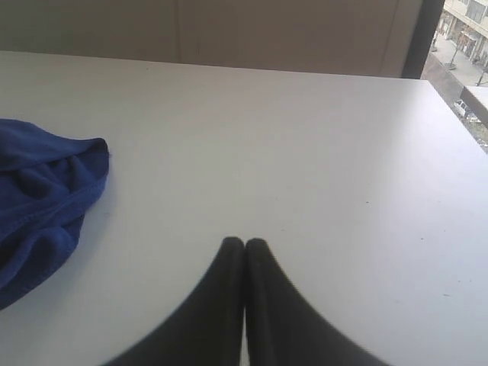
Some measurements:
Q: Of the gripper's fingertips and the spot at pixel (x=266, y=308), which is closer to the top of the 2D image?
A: The gripper's fingertips
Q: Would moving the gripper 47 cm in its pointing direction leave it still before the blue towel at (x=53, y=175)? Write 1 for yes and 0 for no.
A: 0
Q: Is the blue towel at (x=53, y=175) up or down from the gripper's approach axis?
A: Down
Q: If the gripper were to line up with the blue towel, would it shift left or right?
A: Left
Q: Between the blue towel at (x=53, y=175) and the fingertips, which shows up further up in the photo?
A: The blue towel at (x=53, y=175)
